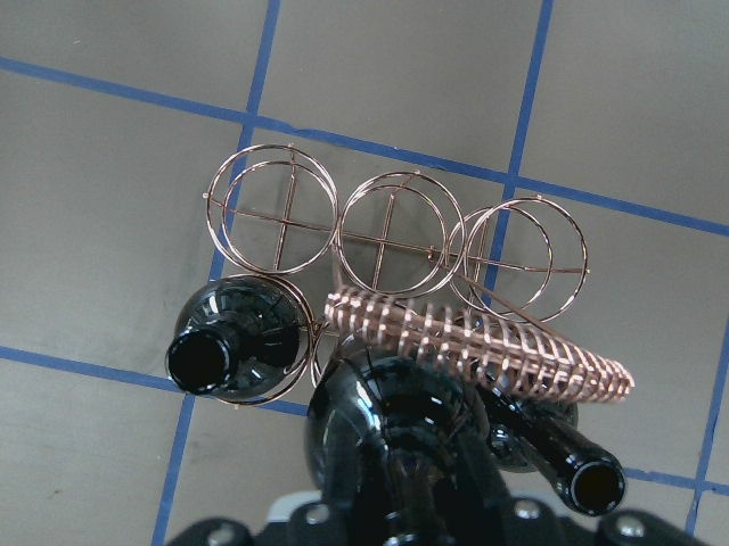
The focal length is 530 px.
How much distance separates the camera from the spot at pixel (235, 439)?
45.9 centimeters
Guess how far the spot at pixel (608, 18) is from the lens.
47.5 centimeters
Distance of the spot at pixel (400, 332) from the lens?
15.5 centimeters
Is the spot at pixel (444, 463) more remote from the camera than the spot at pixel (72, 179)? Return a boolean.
False
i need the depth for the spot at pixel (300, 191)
45.8 centimeters
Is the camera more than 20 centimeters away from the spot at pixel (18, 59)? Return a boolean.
True
